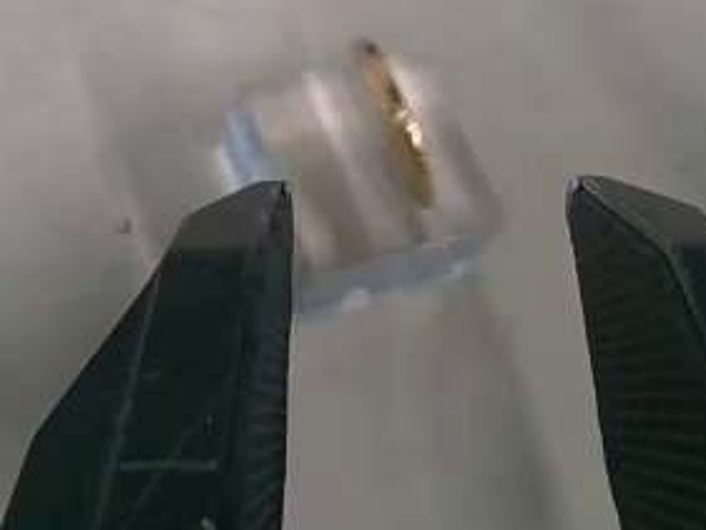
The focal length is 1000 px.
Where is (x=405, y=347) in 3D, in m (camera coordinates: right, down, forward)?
(0.007, 0.011, 0.137)

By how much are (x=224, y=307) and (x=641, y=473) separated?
37 millimetres

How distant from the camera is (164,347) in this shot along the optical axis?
0.073 m

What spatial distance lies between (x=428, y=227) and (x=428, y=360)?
0.019 metres

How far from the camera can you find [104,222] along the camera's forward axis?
13.4 centimetres

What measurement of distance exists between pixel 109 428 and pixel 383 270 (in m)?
0.068

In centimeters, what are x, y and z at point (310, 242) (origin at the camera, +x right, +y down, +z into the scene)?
(-0.5, -0.3, 13.0)

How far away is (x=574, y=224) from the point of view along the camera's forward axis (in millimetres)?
113

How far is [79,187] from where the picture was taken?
0.443ft

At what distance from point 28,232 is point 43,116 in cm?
1.8

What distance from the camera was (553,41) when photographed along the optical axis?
6.76 inches

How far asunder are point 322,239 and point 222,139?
0.026m

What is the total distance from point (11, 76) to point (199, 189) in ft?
0.104

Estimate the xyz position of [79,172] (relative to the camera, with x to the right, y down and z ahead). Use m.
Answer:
(-0.038, -0.013, 0.136)

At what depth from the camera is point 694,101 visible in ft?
0.574

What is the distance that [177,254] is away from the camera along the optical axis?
0.082m

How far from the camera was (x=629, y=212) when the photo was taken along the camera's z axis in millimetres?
89

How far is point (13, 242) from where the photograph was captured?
5.07 inches
